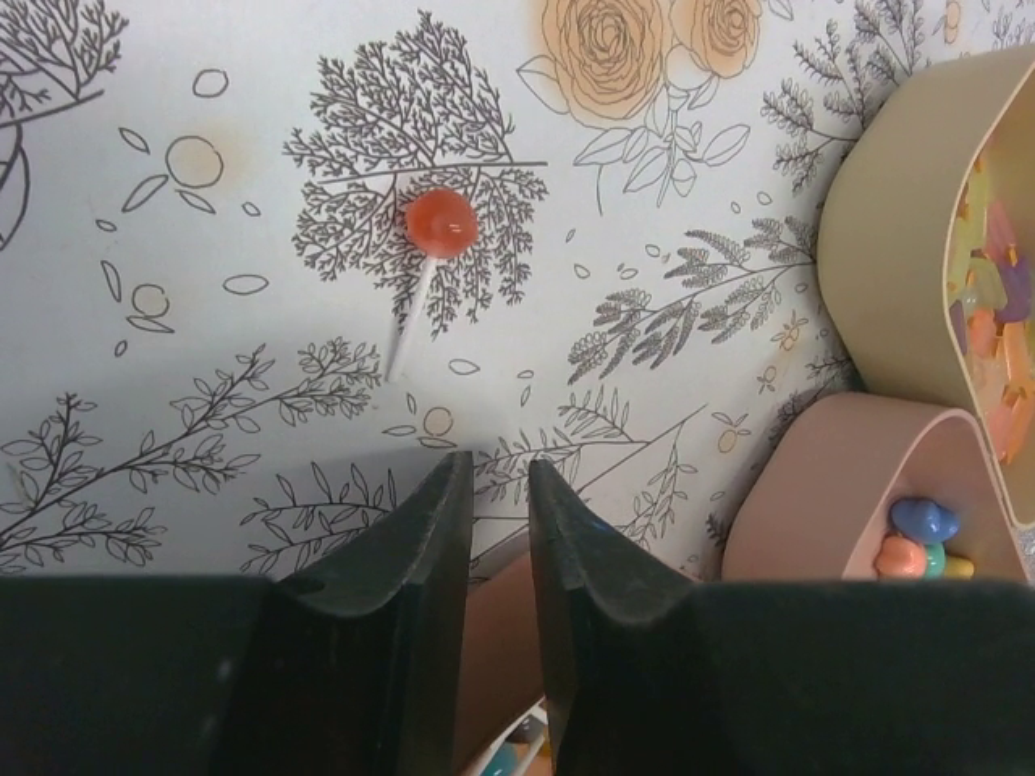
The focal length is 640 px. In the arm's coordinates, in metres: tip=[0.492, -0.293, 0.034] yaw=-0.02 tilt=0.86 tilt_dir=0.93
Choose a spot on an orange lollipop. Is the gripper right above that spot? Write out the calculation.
Orange lollipop: at (440, 217)
Where the gripper would land: (477, 459)
Gap right in the image ≈ -0.014 m
Gap up in the image ≈ 0.057 m
Image right, in the arm's axes = (cos(yaw), sin(yaw)) = (cos(-0.02), sin(-0.02)) = (1.000, -0.020)
Image up, in the arm's axes = (-sin(yaw), cos(yaw)) = (0.020, 1.000)
Move = gap right × image right + gap up × image up = -0.014 × (1.000, -0.020) + 0.057 × (0.020, 1.000) = (-0.013, 0.057) m
New position = tip + move = (0.492, -0.293) + (-0.013, 0.057) = (0.479, -0.236) m
Distance to move = √((-0.013)² + 0.057²) = 0.058 m
Lined up (within 0.02 m)? 0.058 ≥ 0.02, so no
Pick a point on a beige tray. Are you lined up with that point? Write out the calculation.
Beige tray: at (885, 225)
Where the gripper would land: (477, 459)
Gap right in the image ≈ 0.118 m
Gap up in the image ≈ 0.058 m
Image right, in the arm's axes = (cos(yaw), sin(yaw)) = (cos(-0.02), sin(-0.02)) = (1.000, -0.020)
Image up, in the arm's axes = (-sin(yaw), cos(yaw)) = (0.020, 1.000)
Move = gap right × image right + gap up × image up = 0.118 × (1.000, -0.020) + 0.058 × (0.020, 1.000) = (0.119, 0.056) m
New position = tip + move = (0.492, -0.293) + (0.119, 0.056) = (0.611, -0.237) m
Distance to move = √(0.119² + 0.056²) = 0.132 m
Lined up (within 0.02 m)? 0.132 ≥ 0.02, so no
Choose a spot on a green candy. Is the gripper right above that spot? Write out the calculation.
Green candy: at (935, 550)
Where the gripper would land: (477, 459)
Gap right in the image ≈ 0.224 m
Gap up in the image ≈ -0.078 m
Image right, in the arm's axes = (cos(yaw), sin(yaw)) = (cos(-0.02), sin(-0.02)) = (1.000, -0.020)
Image up, in the arm's axes = (-sin(yaw), cos(yaw)) = (0.020, 1.000)
Move = gap right × image right + gap up × image up = 0.224 × (1.000, -0.020) + (-0.078) × (0.020, 1.000) = (0.222, -0.082) m
New position = tip + move = (0.492, -0.293) + (0.222, -0.082) = (0.714, -0.375) m
Distance to move = √(0.222² + (-0.082)²) = 0.237 m
Lined up (within 0.02 m)? 0.237 ≥ 0.02, so no
